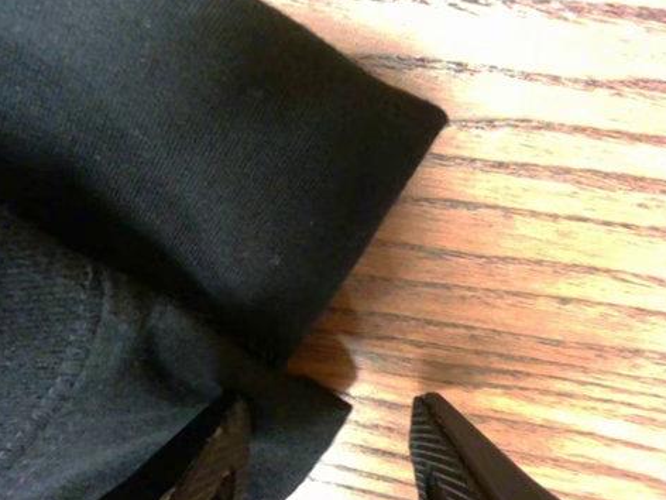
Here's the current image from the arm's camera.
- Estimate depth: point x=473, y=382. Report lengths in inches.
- Roughly 4.1 inches.
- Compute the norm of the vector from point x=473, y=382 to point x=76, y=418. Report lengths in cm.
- Approximately 8.6 centimeters.
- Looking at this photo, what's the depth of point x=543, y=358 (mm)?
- Roughly 103 millimeters from the viewpoint.
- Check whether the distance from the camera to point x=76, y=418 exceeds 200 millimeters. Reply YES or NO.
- NO
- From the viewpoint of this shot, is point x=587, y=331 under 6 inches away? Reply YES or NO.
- YES
